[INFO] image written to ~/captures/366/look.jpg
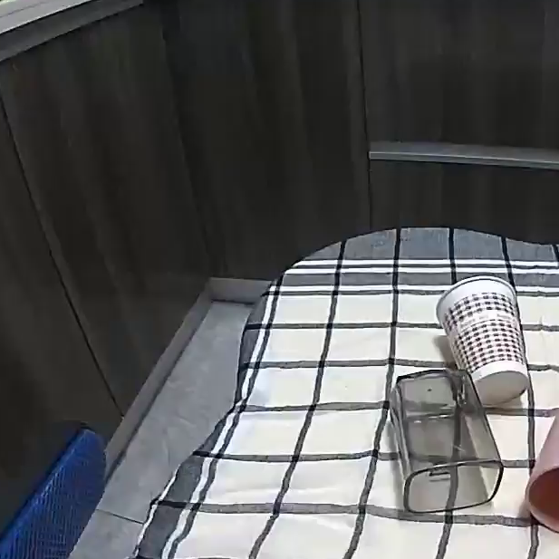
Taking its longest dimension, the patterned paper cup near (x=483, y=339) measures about 111 mm.
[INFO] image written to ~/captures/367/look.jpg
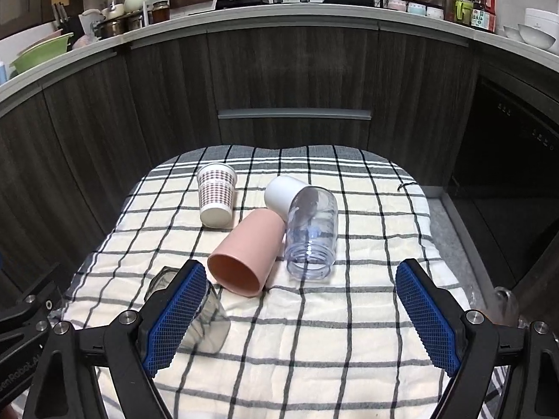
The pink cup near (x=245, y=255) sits 287 mm from the camera.
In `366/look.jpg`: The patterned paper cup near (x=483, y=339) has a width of 61 mm.
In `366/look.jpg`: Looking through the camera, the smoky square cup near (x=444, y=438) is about 416 mm away.
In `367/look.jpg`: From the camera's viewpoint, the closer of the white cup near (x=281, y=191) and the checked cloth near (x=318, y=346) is the checked cloth.
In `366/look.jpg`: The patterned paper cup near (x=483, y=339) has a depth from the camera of 432 mm.
